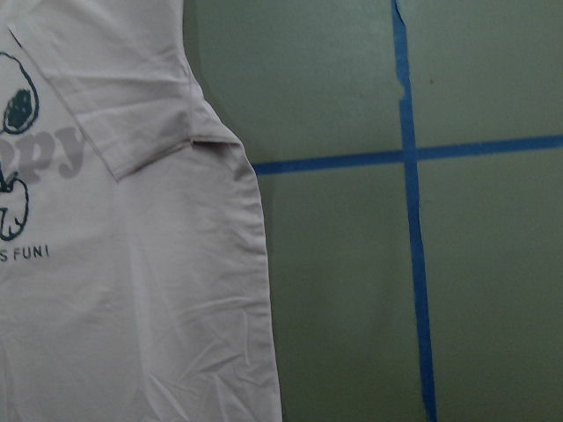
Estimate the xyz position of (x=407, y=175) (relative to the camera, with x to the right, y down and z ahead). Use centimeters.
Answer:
(9.8, -2.7, 31.9)

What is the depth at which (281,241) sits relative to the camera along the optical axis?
0.33 m

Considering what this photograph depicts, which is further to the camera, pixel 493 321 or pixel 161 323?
pixel 161 323

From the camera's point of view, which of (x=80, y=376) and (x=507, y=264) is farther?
(x=80, y=376)

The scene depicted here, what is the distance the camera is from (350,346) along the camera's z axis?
1.046 ft

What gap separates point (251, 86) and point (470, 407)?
0.30 meters

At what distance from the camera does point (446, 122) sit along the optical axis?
31.6 centimetres

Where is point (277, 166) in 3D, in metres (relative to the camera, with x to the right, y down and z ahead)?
(-0.004, -0.035, 0.331)

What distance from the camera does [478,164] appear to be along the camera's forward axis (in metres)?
0.31

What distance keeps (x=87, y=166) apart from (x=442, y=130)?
293mm

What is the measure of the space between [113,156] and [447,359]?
314mm

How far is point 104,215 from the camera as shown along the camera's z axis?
34.3cm

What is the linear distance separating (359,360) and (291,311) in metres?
0.06

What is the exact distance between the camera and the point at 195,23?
0.34 meters

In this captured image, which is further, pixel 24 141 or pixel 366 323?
pixel 24 141

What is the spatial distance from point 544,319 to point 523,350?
2.8 centimetres

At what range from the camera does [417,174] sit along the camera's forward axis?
31.8cm

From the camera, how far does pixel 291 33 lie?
333 millimetres

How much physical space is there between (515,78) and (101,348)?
0.39 meters

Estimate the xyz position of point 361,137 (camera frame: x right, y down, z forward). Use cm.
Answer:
(6.2, -5.7, 32.4)

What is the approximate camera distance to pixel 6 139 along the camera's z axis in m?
0.36
